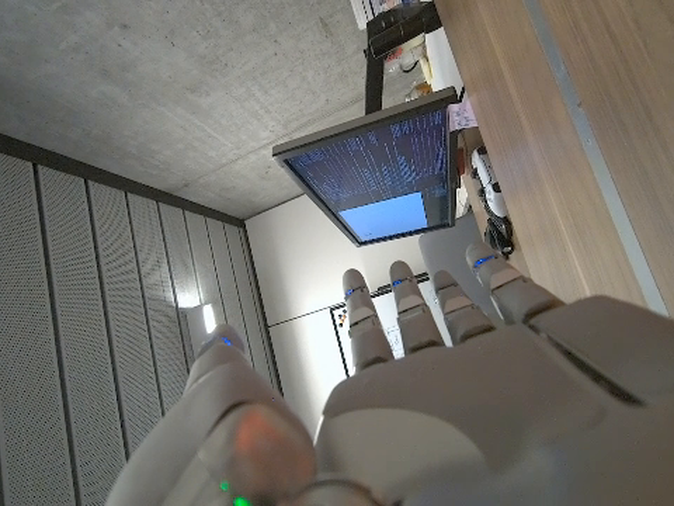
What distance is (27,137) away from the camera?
1.327 m

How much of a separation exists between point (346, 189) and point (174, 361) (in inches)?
55.28

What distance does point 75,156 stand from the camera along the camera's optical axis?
1.505 m

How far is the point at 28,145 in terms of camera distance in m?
1.360

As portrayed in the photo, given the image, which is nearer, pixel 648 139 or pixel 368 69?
pixel 648 139

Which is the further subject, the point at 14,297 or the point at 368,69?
the point at 14,297

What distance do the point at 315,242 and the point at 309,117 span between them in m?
0.993

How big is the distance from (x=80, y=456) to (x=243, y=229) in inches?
70.31

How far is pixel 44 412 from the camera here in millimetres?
1097

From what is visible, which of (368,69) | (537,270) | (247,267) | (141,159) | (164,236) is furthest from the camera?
(247,267)

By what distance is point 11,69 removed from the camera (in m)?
1.067

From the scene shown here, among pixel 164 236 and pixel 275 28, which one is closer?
pixel 275 28

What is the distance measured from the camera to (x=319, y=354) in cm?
237.2

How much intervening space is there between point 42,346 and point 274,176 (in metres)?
1.469

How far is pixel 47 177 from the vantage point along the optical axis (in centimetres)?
138.3

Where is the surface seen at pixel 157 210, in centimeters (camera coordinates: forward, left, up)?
(189.8, 106.9, 23.1)

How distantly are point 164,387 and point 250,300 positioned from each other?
0.967 m

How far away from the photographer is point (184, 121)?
4.915 ft

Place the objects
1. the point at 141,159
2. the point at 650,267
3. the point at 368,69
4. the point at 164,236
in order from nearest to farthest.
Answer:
the point at 650,267 → the point at 368,69 → the point at 141,159 → the point at 164,236

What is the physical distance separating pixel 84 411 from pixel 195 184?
1.255m

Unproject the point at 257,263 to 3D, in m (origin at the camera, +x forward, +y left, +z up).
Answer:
(2.636, 0.668, -0.087)

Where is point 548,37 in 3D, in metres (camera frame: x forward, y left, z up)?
(0.250, -0.167, 0.156)

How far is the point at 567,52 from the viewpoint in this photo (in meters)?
0.231
